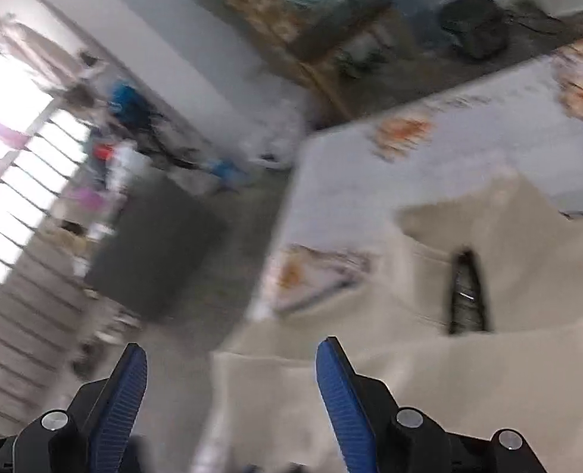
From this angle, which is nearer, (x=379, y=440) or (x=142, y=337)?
(x=379, y=440)

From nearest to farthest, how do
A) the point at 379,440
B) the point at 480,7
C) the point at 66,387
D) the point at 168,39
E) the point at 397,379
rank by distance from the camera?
the point at 379,440
the point at 397,379
the point at 480,7
the point at 168,39
the point at 66,387

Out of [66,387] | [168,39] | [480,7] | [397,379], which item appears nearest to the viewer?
[397,379]

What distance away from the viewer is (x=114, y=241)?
1.31m

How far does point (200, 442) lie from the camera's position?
0.96 m

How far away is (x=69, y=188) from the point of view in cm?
224.6

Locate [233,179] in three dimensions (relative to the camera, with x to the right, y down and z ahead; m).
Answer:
(-0.275, -0.275, 1.751)

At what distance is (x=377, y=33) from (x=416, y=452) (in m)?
1.72

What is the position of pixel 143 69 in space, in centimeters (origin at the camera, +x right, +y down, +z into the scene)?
(-65.5, -79.3, 148.0)

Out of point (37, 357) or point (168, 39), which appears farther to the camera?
point (37, 357)

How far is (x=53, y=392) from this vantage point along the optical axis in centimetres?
179.1

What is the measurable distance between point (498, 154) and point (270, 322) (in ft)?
1.03

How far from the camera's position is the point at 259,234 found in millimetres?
1435

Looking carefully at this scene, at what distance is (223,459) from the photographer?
0.30 m

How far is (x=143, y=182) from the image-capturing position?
140.1 cm

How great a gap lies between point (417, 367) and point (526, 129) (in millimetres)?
300

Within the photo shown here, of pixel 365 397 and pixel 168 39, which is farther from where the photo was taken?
pixel 168 39

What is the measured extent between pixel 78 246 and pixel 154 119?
0.85 metres

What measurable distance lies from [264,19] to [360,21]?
619 millimetres

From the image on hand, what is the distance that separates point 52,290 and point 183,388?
1514 mm

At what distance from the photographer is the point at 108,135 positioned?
1.77 meters

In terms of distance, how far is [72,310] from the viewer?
83.73 inches

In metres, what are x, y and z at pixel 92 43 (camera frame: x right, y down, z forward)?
(-0.894, -0.946, 1.383)
